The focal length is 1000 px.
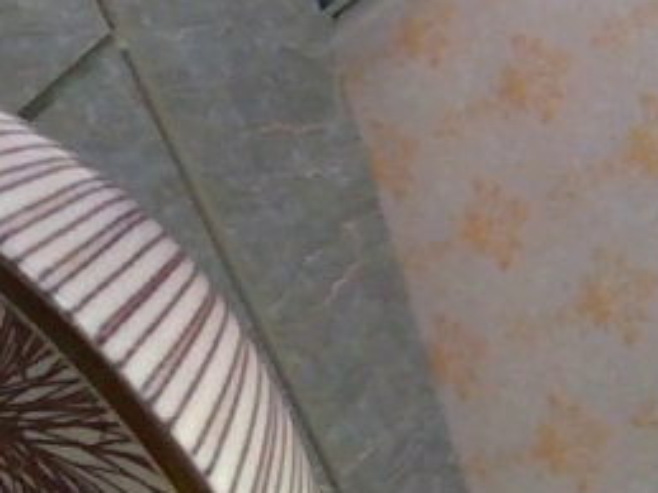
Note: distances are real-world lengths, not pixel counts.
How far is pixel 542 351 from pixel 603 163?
4.75 inches

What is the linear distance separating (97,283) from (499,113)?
22.88 inches

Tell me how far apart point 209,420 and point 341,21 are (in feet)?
2.170

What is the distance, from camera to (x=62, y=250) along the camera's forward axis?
0.065m

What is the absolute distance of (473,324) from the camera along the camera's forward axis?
64.4cm

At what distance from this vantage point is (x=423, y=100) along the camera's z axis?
0.666 metres

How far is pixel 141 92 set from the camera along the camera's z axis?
500 millimetres

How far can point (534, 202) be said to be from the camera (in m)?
0.611

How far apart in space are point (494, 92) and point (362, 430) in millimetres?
235

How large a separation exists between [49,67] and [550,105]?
0.298 meters

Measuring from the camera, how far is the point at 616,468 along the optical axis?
0.579 metres

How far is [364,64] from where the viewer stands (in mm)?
701

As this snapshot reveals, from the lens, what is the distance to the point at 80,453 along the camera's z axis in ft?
0.416

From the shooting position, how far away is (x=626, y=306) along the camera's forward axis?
573 mm

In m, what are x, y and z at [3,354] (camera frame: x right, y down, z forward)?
(-0.040, 0.013, 0.123)

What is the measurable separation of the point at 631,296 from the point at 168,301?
20.89 inches

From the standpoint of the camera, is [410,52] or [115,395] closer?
[115,395]

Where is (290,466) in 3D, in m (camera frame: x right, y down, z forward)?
(-0.003, 0.017, 0.076)

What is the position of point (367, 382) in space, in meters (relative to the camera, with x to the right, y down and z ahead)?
(0.021, 0.073, 0.547)
